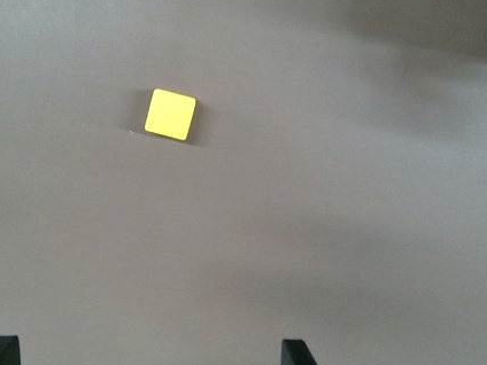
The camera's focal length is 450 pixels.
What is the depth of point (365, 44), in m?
0.535
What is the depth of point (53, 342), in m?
0.629
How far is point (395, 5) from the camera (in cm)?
52.4
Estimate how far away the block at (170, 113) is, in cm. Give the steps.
Real span ≈ 5.0 cm
Edge pixels: (165, 136), (175, 94)
Span in the image = √((175 − 165)² + (136 − 94)²) = 43 px
Depth = focal length × real span / span in the image = 450 × 5.0 / 43 = 52.3 cm
